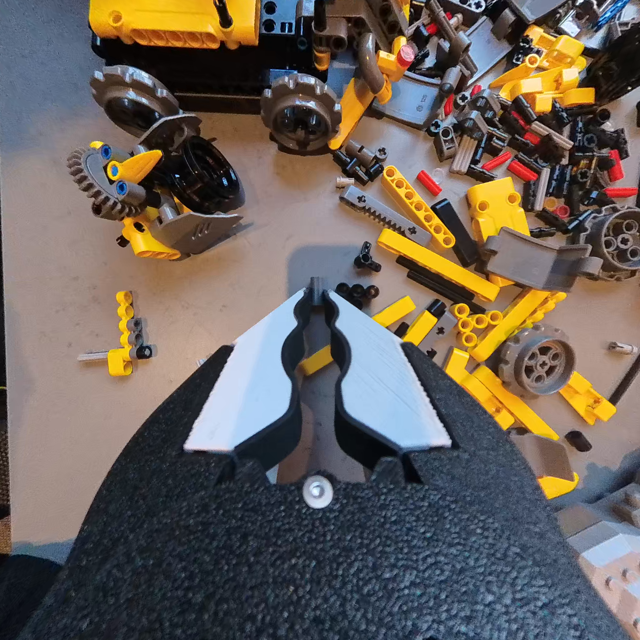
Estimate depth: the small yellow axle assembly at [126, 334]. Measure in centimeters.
Somewhere near 15 cm.
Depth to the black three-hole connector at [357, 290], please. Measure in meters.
I'd estimate 0.15 m.
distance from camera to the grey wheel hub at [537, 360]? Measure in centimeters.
It's about 14 cm away.
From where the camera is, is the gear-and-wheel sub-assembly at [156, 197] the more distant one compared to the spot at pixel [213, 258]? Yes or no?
no
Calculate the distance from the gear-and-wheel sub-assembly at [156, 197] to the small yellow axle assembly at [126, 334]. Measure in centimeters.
Just about 8 cm.
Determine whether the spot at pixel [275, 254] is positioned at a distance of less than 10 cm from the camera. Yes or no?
no
